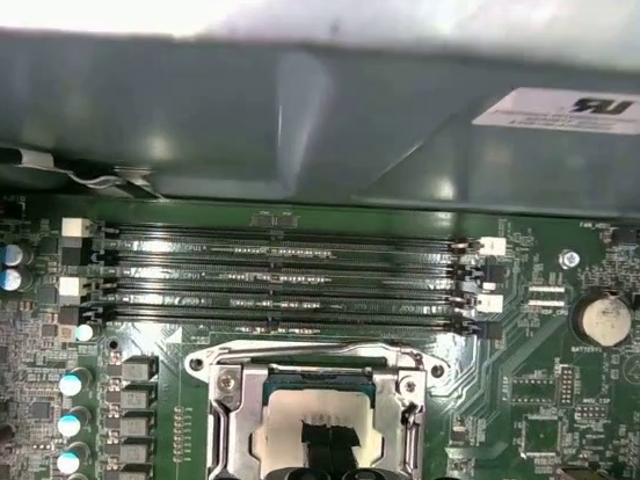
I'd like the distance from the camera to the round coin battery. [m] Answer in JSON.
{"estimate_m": 0.182}
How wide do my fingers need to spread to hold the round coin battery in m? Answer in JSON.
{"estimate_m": 0.024}
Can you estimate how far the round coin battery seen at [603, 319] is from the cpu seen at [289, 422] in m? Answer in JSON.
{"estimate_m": 0.131}
